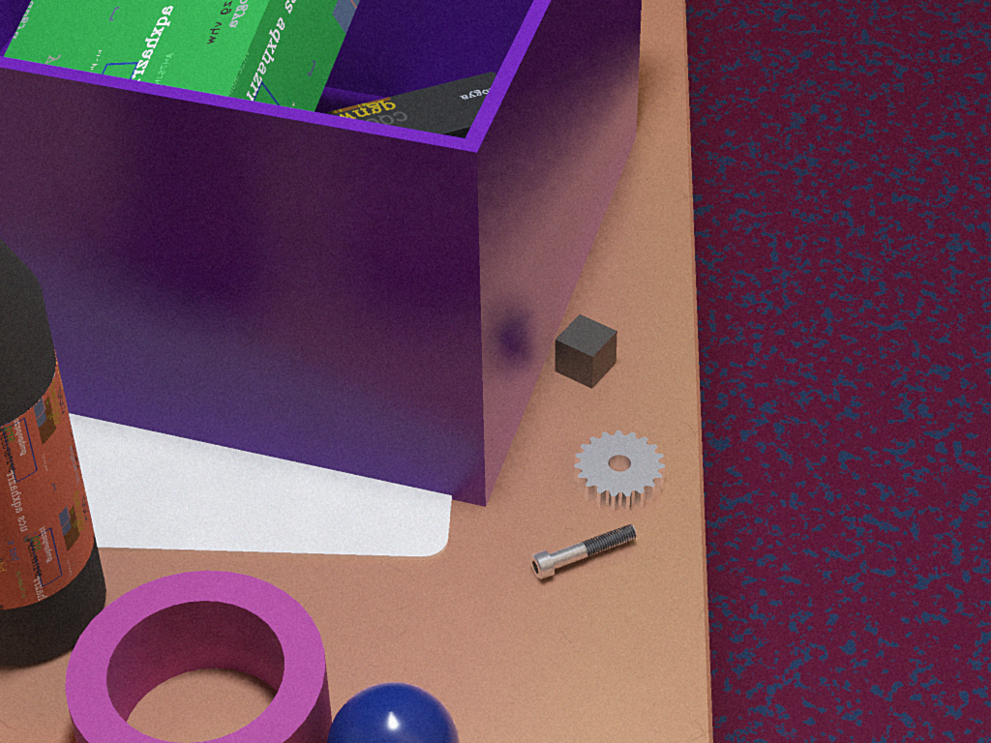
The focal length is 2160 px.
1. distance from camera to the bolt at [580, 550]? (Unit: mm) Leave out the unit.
1018
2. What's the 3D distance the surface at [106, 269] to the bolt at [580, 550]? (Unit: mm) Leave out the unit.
259
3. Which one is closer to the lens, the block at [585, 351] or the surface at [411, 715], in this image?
surface at [411, 715]
